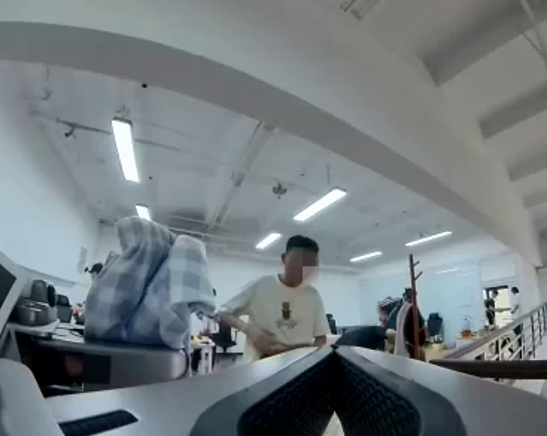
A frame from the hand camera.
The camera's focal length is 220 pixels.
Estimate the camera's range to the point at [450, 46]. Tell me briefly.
The point at [450, 46] sits about 1.41 m away.
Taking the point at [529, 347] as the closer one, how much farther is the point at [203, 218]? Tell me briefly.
The point at [203, 218] is 3.41 m farther back.
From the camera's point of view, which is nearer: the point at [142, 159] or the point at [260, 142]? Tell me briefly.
The point at [260, 142] sits closer.
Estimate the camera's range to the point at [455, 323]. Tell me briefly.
3.53 m, roughly.
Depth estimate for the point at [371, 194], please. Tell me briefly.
The depth is 3.90 m.
